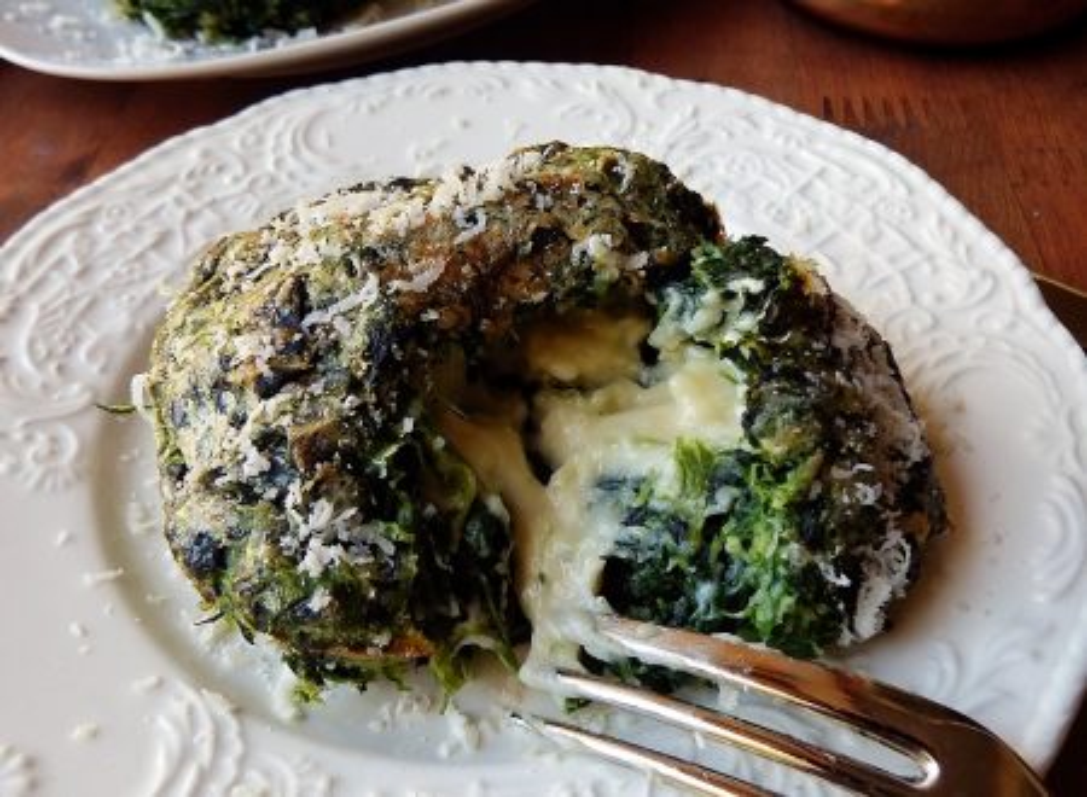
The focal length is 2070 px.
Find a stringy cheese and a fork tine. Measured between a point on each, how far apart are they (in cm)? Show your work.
Stringy cheese: at (580, 457), depth ≈ 28.2 cm
Fork tine: at (793, 684), depth ≈ 25.4 cm
Difference across the image ≈ 3.7 cm
Depth difference = 28.2 - 25.4 = 2.8 cm
Straight-line distance = √(difference across the image² + depth difference²) = √(3.7² + 2.8²) = 4.6 cm
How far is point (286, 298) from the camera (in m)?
0.29
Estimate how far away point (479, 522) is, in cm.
27.7
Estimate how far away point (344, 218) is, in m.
0.30
